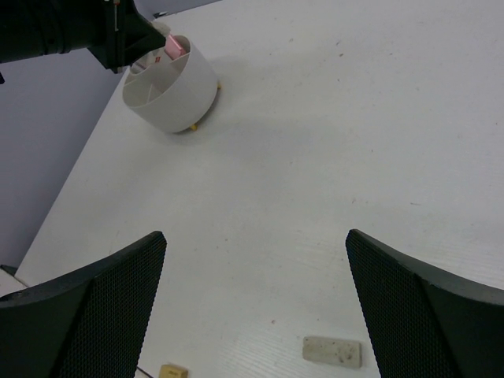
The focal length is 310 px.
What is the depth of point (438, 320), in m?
0.074
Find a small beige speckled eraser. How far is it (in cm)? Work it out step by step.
Pixel: (339, 352)
Opposite edges: (302, 349), (360, 355)
Size in pixels = sqrt((360 - 302)**2 + (355 - 349)**2) = 58 px
Physical size ~ 5.5 cm
Depth = focal length * physical size / size in pixels = 310 * 5.5 / 58 = 29.4 cm
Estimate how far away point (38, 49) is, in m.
0.293
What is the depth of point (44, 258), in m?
0.602
